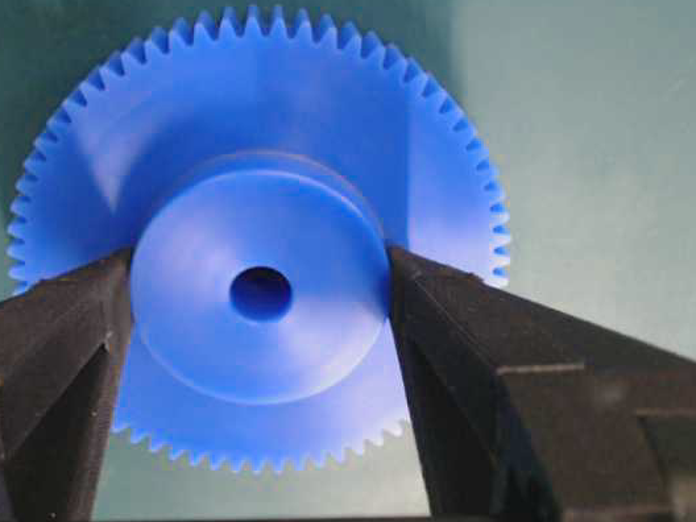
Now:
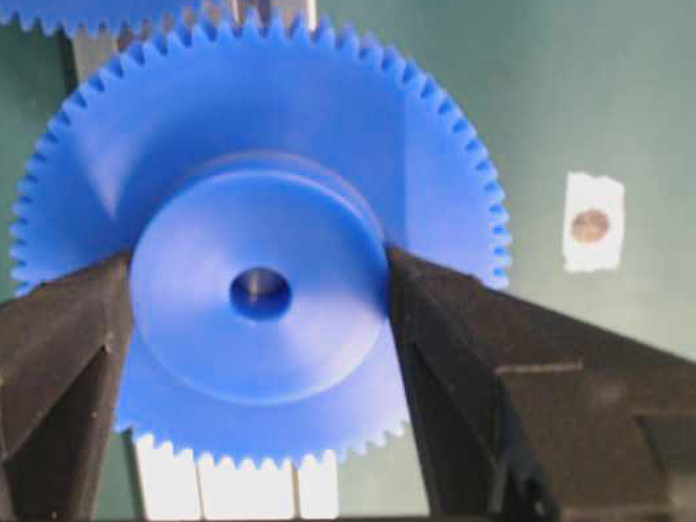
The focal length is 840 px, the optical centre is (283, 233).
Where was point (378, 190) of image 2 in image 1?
moved
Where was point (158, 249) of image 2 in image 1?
moved
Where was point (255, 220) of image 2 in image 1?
moved
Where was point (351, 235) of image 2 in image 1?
moved
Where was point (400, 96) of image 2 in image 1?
moved
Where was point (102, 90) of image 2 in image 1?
moved
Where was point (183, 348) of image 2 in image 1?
moved
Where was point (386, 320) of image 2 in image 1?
moved
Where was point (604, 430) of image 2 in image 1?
on the gripper
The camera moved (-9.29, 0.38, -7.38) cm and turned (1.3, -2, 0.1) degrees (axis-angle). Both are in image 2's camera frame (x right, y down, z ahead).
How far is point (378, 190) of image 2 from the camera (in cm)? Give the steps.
In image 1: it moved, so can't triangulate
Depth by eye ≈ 15.9 cm
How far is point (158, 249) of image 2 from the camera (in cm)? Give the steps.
In image 1: it moved, so can't triangulate
Depth by eye ≈ 14.9 cm
